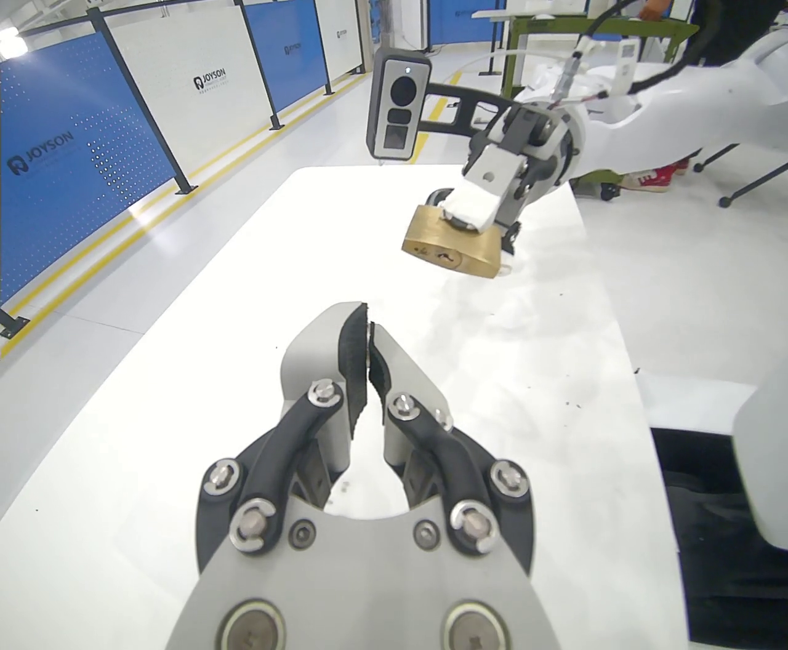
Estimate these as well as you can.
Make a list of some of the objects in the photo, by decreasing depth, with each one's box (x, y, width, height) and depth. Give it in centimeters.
- white partition panel: [389, 0, 39, 50], 418.7 cm
- blue partition panel: [428, 0, 67, 46], 412.1 cm
- white partition panel: [315, 0, 47, 81], 357.0 cm
- blue partition panel: [246, 0, 82, 111], 288.9 cm
- white partition panel: [108, 6, 164, 168], 215.2 cm
- red shoe: [620, 165, 55, 27], 154.4 cm

